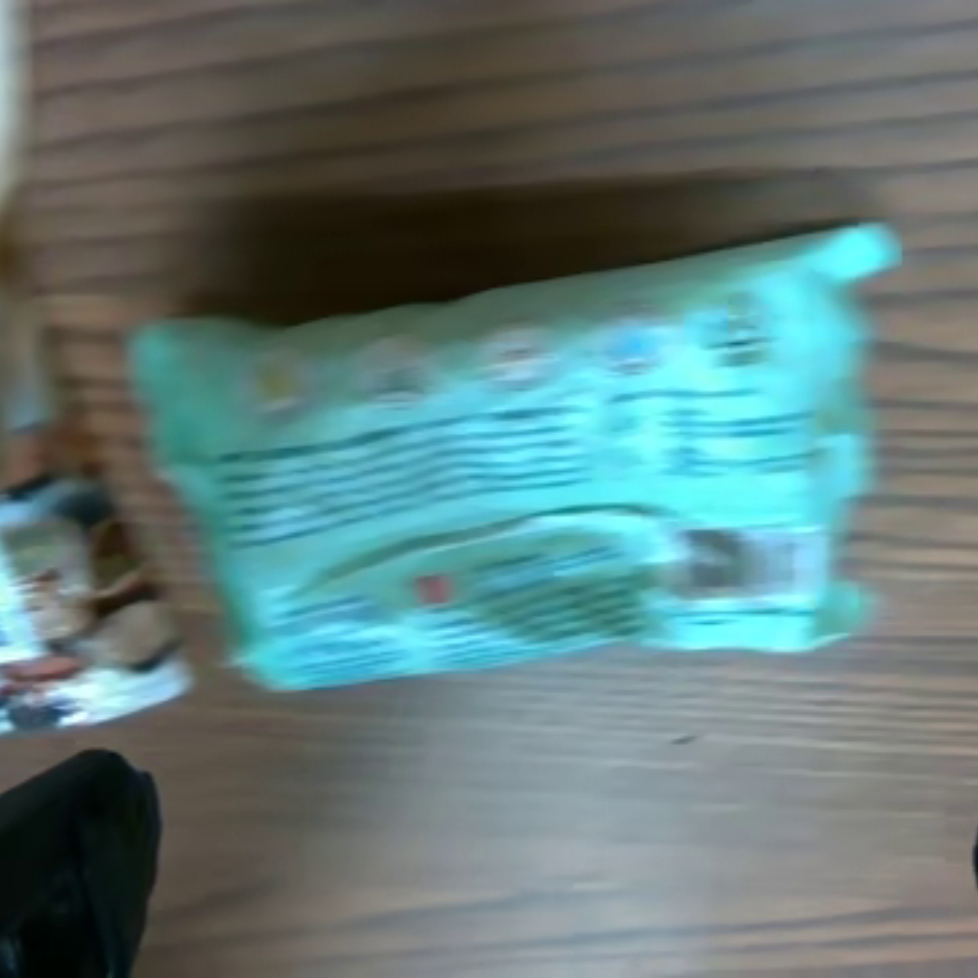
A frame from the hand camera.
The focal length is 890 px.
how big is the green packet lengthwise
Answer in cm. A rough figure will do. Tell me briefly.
12 cm, roughly.

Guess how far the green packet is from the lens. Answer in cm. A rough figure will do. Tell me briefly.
The depth is 15 cm.

